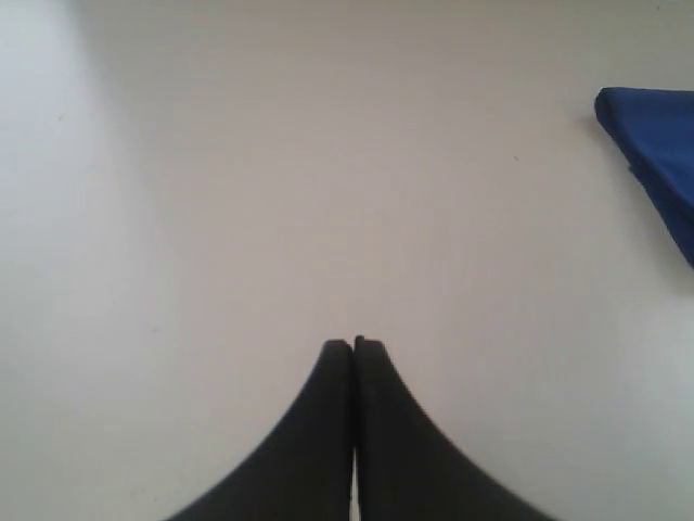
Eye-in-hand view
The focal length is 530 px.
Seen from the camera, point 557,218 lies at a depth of 0.338 meters.
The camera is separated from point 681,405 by 0.240 meters.
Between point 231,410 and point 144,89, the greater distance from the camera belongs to point 144,89.
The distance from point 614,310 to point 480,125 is 0.194 meters.
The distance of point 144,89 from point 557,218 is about 0.343 meters.
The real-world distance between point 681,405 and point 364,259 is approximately 0.165 meters.
